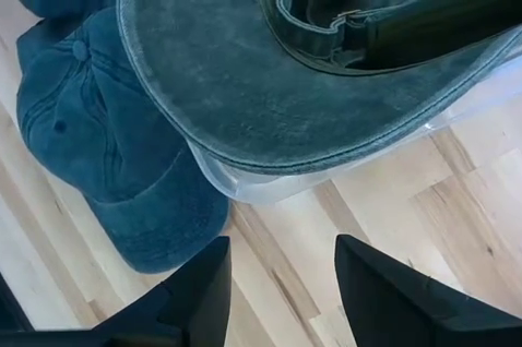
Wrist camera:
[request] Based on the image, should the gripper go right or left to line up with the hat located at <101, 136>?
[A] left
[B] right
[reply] A
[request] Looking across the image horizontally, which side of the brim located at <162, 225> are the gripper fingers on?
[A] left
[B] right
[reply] B
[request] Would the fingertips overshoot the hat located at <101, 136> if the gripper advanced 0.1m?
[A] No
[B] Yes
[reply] A
